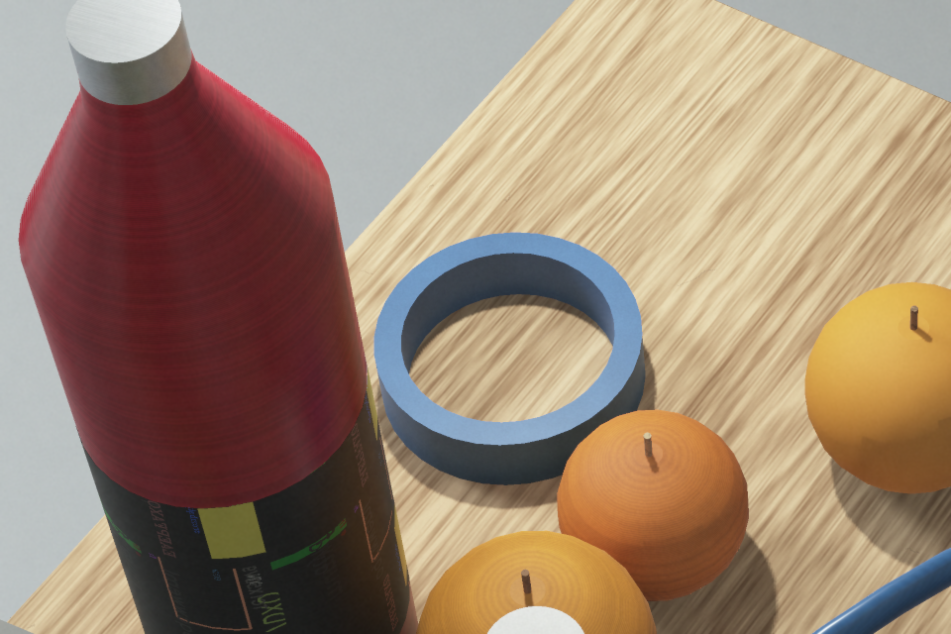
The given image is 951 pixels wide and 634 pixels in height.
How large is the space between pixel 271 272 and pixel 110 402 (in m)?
0.065

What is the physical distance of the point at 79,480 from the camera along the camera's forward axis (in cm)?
200.8

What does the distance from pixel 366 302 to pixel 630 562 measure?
0.180 metres

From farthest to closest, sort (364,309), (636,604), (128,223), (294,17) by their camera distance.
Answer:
1. (294,17)
2. (364,309)
3. (636,604)
4. (128,223)

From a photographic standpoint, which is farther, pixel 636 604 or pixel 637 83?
pixel 637 83

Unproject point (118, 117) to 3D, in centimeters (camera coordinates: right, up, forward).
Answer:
(-9.2, 5.2, 76.9)

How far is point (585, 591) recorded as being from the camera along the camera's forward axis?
0.930 m

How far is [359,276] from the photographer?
3.636ft

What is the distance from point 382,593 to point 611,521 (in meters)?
0.083

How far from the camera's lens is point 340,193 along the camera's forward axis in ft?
7.042

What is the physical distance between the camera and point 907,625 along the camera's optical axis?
3.256 ft

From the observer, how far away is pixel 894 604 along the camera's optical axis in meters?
0.634

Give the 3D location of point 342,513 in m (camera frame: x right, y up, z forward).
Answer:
(-0.040, -0.059, 0.886)

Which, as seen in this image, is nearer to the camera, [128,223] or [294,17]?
[128,223]

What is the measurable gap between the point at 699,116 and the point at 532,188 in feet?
0.236

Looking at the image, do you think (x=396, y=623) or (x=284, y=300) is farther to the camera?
(x=396, y=623)

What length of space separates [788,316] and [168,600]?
0.925 ft

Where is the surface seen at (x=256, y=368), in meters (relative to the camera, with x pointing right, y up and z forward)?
(-0.060, -0.014, 0.814)

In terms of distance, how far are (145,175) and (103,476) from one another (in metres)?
0.128

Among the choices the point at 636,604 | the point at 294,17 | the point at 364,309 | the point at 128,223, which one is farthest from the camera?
the point at 294,17

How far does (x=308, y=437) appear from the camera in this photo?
2.787ft

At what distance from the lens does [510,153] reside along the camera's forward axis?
1.139 meters

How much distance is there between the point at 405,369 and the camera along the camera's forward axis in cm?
104.8
